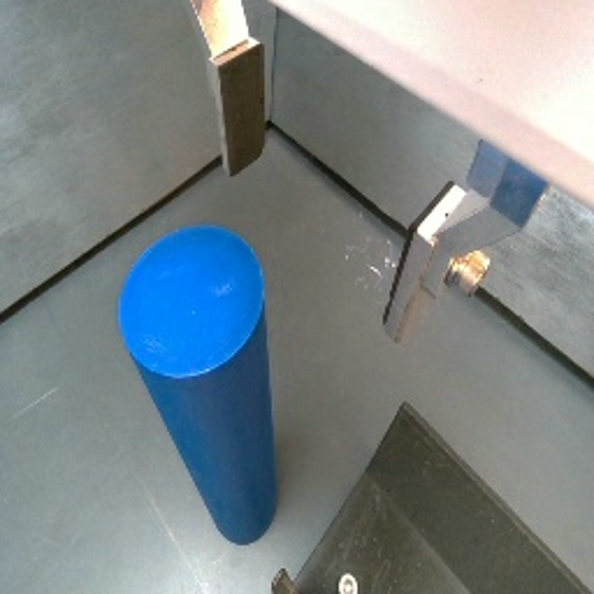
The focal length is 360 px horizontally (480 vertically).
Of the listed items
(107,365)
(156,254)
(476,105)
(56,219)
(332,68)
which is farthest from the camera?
(332,68)

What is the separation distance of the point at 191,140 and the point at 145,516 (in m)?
0.250

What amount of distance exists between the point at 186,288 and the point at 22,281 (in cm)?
25.2

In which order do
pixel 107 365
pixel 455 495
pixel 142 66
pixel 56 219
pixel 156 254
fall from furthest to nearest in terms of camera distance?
pixel 142 66 > pixel 56 219 > pixel 107 365 > pixel 455 495 > pixel 156 254

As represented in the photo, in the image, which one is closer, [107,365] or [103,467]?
[103,467]

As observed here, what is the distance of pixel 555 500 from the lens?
22.0cm

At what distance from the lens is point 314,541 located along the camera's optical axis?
20.9 cm

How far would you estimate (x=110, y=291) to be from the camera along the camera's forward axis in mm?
292

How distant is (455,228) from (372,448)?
0.524ft

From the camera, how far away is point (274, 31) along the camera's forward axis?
0.386m

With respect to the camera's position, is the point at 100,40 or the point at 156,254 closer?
the point at 156,254

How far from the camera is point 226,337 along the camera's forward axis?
97mm

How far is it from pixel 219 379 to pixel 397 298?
6.8cm

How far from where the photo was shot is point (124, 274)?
0.301 m

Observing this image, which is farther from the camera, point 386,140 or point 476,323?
point 386,140

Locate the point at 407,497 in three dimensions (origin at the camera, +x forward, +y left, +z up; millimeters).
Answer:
(208, -67, -85)

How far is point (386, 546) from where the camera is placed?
0.202 m

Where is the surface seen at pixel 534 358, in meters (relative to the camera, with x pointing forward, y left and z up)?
(0.266, -0.181, -0.033)

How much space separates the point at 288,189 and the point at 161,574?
25.7 cm

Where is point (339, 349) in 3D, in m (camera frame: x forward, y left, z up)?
(0.269, -0.037, -0.028)

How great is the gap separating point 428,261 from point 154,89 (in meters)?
0.299

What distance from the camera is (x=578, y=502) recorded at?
0.220 m

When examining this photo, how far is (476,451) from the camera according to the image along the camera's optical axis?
23.4 centimetres
